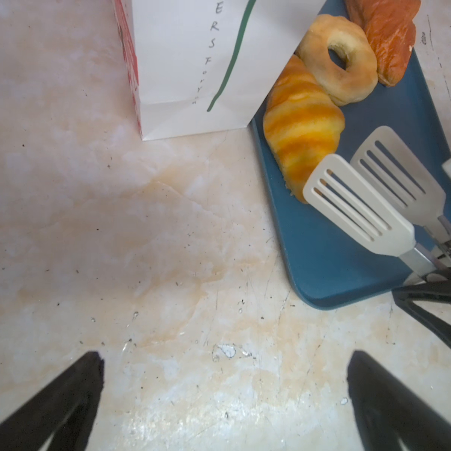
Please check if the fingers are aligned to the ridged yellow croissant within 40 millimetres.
No
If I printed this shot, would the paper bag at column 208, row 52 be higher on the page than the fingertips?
Yes
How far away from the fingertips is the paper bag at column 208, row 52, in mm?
165
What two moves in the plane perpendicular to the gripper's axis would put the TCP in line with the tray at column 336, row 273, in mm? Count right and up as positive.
[117, -74]
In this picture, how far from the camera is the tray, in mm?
263
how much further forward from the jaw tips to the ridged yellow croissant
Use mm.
183
